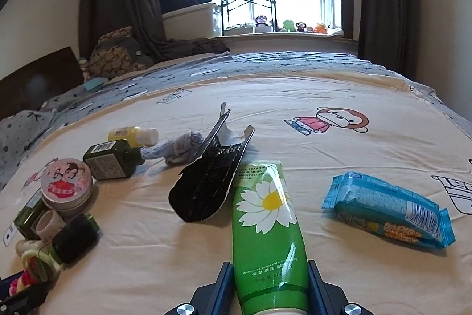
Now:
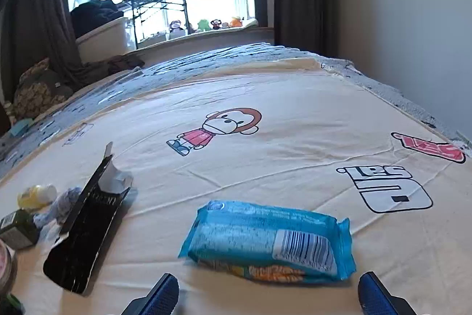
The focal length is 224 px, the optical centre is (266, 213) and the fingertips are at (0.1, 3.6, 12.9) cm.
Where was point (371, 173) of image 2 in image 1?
[456, 184]
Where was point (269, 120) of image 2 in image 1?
[373, 125]
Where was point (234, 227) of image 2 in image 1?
[376, 192]
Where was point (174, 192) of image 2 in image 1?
[304, 160]
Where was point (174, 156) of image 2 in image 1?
[295, 133]
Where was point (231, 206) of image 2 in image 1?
[368, 178]
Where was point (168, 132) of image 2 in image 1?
[282, 113]
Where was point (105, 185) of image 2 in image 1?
[221, 141]
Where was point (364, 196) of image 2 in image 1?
[452, 199]
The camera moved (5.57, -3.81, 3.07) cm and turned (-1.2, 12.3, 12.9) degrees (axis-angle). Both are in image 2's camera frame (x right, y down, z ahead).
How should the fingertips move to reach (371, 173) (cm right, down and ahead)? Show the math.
Match in image 1: (456, 184)
Lens distortion: too large to triangulate
Estimated depth ≈ 17.6 cm
Right of the camera ≈ 9.1 cm
Down from the camera ≈ -3.5 cm
Offset = (right, down, depth) − fingertips = (9.1, -3.5, 17.6) − (0.1, 3.6, 12.9) = (9.0, -7.1, 4.7) cm
Between the fingers? no
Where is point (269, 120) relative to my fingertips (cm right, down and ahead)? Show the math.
Match in image 1: (373, 125)
Lens distortion: too large to triangulate
Estimated depth ≈ 25.2 cm
Right of the camera ≈ 0.4 cm
Down from the camera ≈ -11.1 cm
Offset = (right, down, depth) − fingertips = (0.4, -11.1, 25.2) − (0.1, 3.6, 12.9) = (0.3, -14.7, 12.3) cm
Between the fingers? no
